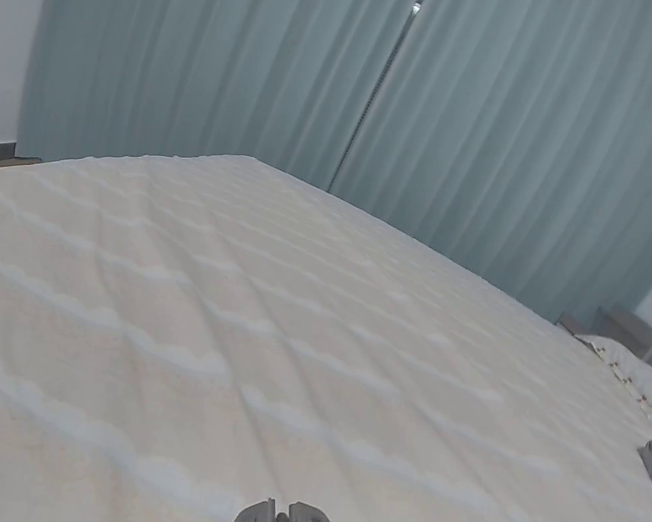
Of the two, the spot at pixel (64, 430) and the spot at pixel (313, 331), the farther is the spot at pixel (313, 331).
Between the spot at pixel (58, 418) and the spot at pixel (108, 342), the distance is 6 centimeters.
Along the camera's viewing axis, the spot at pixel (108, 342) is 17 centimeters out.
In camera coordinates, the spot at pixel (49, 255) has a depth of 22 centimeters.
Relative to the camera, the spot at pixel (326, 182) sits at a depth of 146 centimeters.
